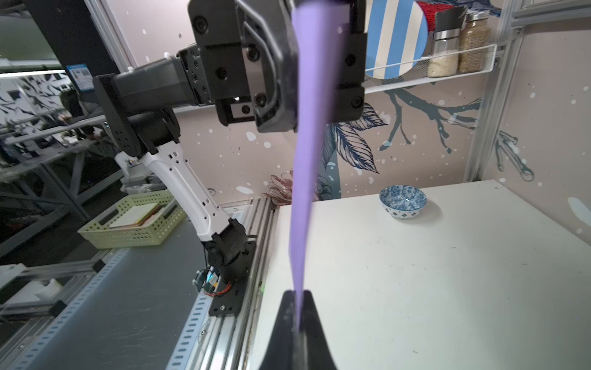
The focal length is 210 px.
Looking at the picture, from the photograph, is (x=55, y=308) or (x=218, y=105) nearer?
(x=218, y=105)

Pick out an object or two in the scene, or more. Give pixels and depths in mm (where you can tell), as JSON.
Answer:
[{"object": "paper", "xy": [307, 160]}, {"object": "blue patterned bowl", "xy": [402, 201], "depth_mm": 628}]

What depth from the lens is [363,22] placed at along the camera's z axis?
0.127m

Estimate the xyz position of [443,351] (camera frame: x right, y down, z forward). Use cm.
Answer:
(24.0, 25.5, 33.8)

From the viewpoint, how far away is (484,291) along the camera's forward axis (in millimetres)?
400

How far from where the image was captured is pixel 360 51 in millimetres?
127

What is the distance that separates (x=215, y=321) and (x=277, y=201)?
44.2 centimetres

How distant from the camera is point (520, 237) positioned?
18.90 inches

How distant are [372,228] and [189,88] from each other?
52.9 cm

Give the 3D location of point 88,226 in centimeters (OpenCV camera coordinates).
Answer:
(-71.7, 14.0, 71.4)

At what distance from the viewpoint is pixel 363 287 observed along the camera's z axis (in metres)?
0.449

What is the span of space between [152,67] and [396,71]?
529mm

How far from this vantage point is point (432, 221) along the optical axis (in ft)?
1.852

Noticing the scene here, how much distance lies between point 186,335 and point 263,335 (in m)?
0.164

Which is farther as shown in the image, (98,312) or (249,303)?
(98,312)

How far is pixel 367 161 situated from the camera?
2.409ft

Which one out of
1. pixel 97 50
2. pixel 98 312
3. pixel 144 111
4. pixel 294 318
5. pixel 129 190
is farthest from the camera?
pixel 129 190

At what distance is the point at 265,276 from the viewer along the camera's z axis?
1.744 feet
